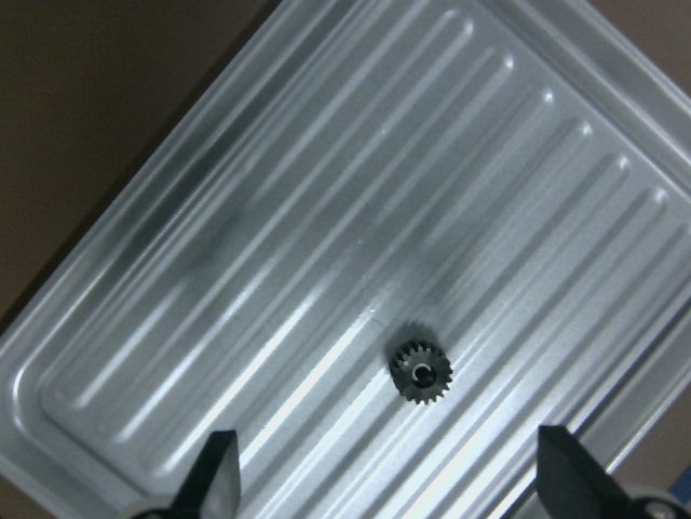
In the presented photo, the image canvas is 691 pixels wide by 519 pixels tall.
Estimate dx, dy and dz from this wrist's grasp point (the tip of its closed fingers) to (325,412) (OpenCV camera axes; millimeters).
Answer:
(-20, 0, 28)

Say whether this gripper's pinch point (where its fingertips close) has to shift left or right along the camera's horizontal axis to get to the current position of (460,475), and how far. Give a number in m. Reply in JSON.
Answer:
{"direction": "right", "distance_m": 0.031}

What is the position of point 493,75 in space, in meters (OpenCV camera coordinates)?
(0.054, -0.068, 0.186)

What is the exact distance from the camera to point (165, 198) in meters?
0.182

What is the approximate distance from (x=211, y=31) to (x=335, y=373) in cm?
13.3

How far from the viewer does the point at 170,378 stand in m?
0.186

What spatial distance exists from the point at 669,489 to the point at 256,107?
0.710ft

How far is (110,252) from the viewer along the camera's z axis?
18.1cm

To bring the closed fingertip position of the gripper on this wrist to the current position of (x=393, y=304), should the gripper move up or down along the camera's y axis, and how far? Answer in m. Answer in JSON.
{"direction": "up", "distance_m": 0.041}

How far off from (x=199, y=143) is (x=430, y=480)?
0.152m

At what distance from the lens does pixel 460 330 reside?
18.9 cm

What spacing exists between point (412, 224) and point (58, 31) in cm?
14.7

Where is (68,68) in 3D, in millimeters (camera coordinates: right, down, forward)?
(-101, -69, 181)

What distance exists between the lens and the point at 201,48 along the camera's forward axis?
18.3cm

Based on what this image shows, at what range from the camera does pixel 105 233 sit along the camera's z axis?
0.177 m

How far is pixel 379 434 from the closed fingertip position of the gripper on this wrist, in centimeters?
3.0

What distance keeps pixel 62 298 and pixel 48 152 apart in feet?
0.176

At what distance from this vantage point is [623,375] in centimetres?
19.2

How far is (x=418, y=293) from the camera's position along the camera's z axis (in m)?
0.188

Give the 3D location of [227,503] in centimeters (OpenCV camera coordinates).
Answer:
(-3.2, 6.4, 13.3)

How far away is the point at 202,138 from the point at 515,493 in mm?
177

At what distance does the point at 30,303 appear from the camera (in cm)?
18.4
